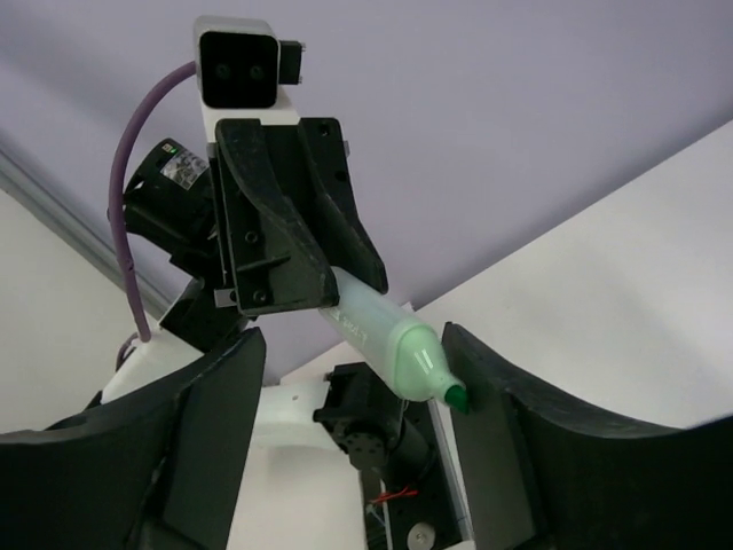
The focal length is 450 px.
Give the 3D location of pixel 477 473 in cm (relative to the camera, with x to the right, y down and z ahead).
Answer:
(2.5, 4.5, 10.5)

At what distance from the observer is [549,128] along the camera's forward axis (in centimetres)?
60.6

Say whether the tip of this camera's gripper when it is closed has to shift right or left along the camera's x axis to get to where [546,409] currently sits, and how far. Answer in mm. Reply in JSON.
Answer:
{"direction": "right", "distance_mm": 36}

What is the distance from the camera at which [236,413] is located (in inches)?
4.46

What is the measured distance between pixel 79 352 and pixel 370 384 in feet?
1.797

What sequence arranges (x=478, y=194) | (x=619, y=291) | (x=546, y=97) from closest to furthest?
(x=619, y=291)
(x=546, y=97)
(x=478, y=194)

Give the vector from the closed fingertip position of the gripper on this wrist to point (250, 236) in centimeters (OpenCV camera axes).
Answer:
(-5.3, -4.0, 7.2)

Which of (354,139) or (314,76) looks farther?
(354,139)

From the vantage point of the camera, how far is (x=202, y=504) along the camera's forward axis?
0.090 meters

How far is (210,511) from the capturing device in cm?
9.5

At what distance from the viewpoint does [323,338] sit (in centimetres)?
76.0

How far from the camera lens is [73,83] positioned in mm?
531

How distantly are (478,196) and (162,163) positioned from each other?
0.464 m

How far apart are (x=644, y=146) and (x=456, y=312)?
34.9 cm

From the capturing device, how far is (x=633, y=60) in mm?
569

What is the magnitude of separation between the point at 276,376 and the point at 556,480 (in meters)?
0.771

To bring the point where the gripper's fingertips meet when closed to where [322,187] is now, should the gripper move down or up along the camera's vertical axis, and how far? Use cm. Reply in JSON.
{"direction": "up", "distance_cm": 6.1}

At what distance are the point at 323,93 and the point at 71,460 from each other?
57.5 centimetres

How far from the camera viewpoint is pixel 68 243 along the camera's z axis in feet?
2.057

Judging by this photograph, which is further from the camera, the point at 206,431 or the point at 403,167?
the point at 403,167

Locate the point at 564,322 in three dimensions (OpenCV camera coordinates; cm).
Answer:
(22.4, 5.1, 51.7)

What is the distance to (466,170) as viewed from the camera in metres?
0.627

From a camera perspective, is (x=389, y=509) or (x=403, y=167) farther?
(x=403, y=167)

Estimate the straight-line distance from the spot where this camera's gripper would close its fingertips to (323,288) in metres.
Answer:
0.025

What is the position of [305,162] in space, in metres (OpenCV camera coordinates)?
(-0.032, -0.058, 0.225)

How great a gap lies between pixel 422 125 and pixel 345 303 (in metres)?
0.489

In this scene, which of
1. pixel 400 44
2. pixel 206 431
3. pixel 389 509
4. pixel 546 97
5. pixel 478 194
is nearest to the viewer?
pixel 206 431
